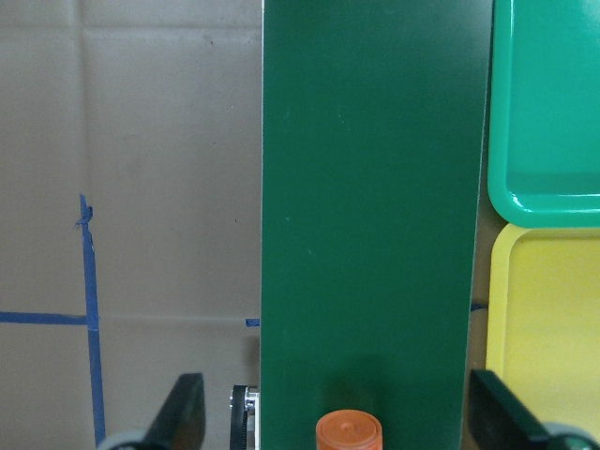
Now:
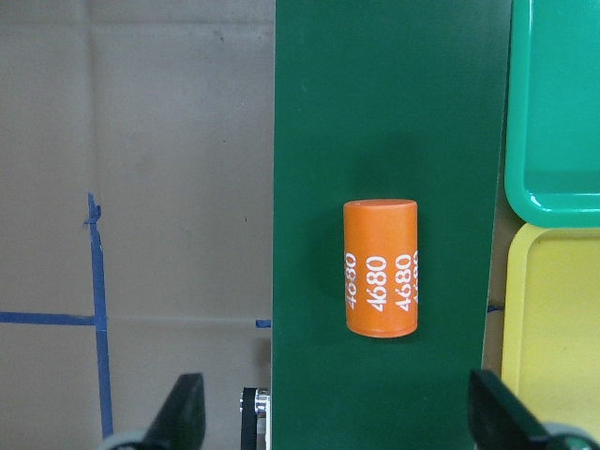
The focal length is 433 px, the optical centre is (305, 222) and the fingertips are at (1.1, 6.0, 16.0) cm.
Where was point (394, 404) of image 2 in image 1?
[381, 403]
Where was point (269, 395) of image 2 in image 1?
[258, 393]
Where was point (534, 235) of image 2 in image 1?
[517, 235]
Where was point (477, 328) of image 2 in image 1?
[460, 327]
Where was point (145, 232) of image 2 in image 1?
[137, 232]
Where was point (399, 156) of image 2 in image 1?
[382, 162]
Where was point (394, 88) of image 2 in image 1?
[377, 95]
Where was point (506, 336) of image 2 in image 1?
[490, 334]
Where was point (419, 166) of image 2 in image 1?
[402, 171]
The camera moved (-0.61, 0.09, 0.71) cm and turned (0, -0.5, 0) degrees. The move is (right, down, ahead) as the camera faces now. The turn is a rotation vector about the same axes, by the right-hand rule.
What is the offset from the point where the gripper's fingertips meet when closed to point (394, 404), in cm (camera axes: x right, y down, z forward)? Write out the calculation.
Same point in image 1: (381, 403)
Lens distortion: small
With the camera's turn undone = (381, 403) rotated by (0, 0.5, 0) degrees = (385, 403)
Shift in x = 385 - 394 = -9 px, too small to triangulate
Depth by eye: about 31.0 cm
Right of the camera = (x - centre x) * depth / focal length = (394 - 305) * 31.0 / 433 = 6.4 cm
Down from the camera = (y - centre y) * depth / focal length = (404 - 222) * 31.0 / 433 = 13.0 cm
From the fingertips = (right, down, depth) - fingertips = (6.4, 13.0, 31.0) - (1.1, 6.0, 16.0) = (5.3, 7.0, 15.0) cm
Between the fingers? no
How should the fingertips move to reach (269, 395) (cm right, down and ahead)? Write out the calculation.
Same point in image 1: (258, 393)
Lens distortion: small
With the camera's turn undone = (258, 393) rotated by (0, 0.5, 0) degrees = (262, 393)
Shift in x = 262 - 269 = -7 px, too small to triangulate
Depth by eye: about 31.6 cm
Right of the camera = (x - centre x) * depth / focal length = (269 - 305) * 31.6 / 433 = -2.6 cm
Down from the camera = (y - centre y) * depth / focal length = (395 - 222) * 31.6 / 433 = 12.6 cm
From the fingertips = (right, down, depth) - fingertips = (-2.6, 12.6, 31.6) - (1.1, 6.0, 16.0) = (-3.7, 6.6, 15.6) cm
Between the fingers? no
